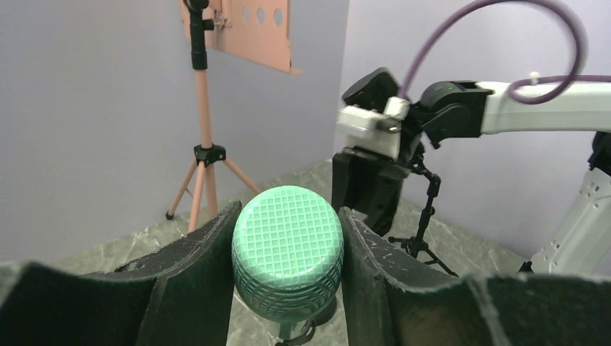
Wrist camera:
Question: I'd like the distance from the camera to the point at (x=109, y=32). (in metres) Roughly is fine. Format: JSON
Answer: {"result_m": 0.58}

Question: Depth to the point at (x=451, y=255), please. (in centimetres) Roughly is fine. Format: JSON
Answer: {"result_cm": 76}

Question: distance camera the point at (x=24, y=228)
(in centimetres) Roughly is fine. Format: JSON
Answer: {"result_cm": 61}

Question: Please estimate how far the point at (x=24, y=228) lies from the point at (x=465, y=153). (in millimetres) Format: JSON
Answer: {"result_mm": 1029}

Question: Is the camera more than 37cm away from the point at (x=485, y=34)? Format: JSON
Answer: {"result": true}

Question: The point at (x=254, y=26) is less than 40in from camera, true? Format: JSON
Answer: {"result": true}

